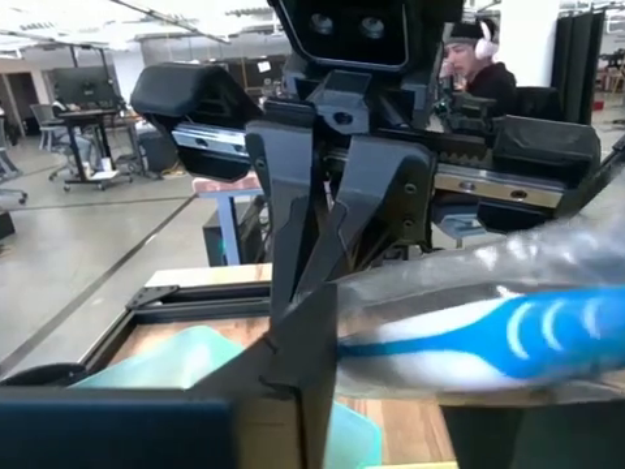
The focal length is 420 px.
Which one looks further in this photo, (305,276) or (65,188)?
(65,188)

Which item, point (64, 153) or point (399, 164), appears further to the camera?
point (64, 153)

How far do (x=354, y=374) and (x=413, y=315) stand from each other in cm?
2.0

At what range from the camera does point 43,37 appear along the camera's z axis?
4.649 m

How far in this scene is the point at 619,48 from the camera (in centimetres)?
405.7

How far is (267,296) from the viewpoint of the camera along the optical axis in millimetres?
648

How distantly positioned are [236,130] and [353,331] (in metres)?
0.133

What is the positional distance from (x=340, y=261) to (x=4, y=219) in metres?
4.993

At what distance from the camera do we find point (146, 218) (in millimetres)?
4472

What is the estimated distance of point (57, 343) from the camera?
2.292 metres

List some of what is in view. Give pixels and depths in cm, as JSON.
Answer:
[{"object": "blue toothbrush", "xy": [535, 341], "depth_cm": 6.3}]

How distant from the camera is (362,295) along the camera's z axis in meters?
0.095

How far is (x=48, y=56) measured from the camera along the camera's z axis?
500.5 cm

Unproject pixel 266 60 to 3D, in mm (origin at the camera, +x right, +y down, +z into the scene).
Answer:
(-501, -1927, 4723)

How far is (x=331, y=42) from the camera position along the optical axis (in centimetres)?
16.0

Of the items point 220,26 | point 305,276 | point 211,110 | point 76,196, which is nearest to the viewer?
point 305,276

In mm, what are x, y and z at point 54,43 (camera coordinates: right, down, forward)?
(-2780, -2061, 4734)

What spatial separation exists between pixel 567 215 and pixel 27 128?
625.6 cm
